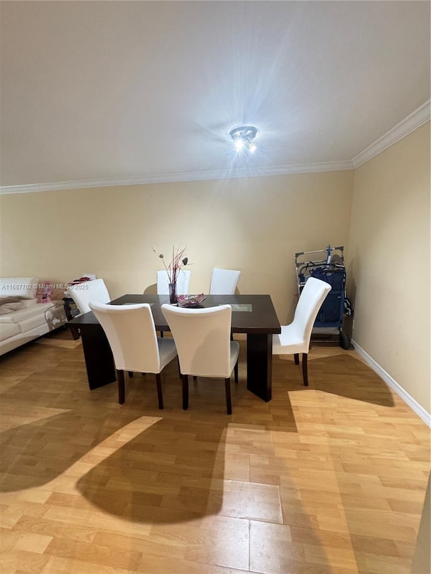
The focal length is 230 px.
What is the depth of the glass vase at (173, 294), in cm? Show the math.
Edges: (172, 282), (173, 304)
Real size: about 23.1 cm
Size in pixels = sqrt((173 - 172)^2 + (304 - 282)^2) = 22 px
Depth = focal length * real size / size in pixels = 230 * 23.1 / 22 = 241.5 cm
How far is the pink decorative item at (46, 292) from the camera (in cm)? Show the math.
Edges: (45, 281), (47, 302)
Real size: about 34.1 cm
Size in pixels = sqrt((47 - 45)^2 + (302 - 281)^2) = 21 px
Depth = focal length * real size / size in pixels = 230 * 34.1 / 21 = 373.5 cm
